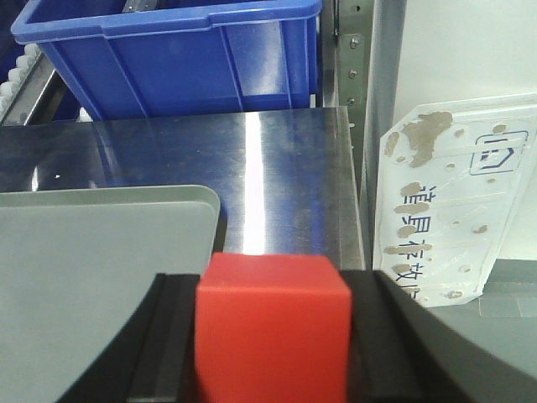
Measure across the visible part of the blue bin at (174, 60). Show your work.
True size ≈ 31.0 cm
Edges: (50, 60), (316, 60)
Size in pixels = 316 − 50 = 266 px
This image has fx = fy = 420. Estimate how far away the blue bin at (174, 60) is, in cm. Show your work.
Distance from the camera = focal length × true size ÷ size in pixels = 420 × 31.0 ÷ 266 = 48.9 cm
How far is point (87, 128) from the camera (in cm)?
53.9
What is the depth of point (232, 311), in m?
0.086
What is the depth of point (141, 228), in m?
0.404
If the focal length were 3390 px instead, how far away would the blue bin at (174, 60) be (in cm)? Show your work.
Distance from the camera = focal length × true size ÷ size in pixels = 3390 × 31.0 ÷ 266 = 395.1 cm
